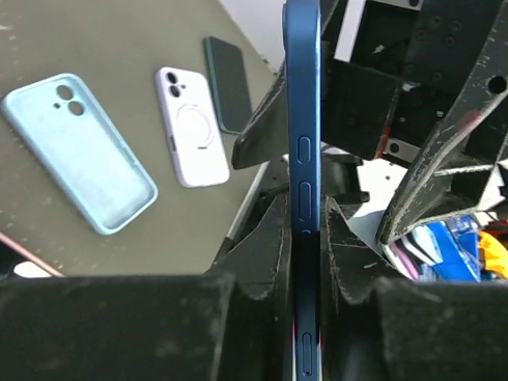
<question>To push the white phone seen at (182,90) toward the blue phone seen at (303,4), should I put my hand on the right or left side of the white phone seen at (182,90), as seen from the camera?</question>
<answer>left</answer>
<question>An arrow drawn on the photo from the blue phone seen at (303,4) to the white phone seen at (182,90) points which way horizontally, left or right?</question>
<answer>left</answer>
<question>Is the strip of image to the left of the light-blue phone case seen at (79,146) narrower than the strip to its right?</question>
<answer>yes</answer>
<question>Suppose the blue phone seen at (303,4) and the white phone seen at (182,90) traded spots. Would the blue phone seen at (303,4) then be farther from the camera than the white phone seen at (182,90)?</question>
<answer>yes</answer>
